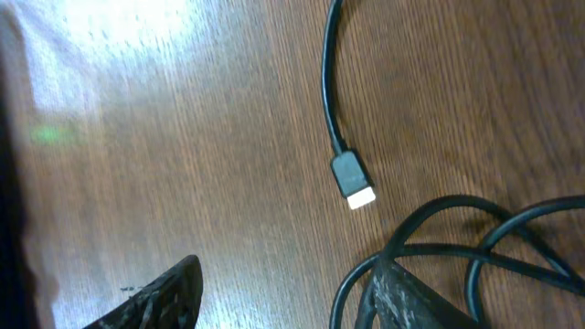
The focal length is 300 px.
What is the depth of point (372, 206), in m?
0.162
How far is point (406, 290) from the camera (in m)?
0.071
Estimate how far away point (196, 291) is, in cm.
9.1
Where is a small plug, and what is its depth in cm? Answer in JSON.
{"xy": [352, 178], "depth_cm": 14.0}
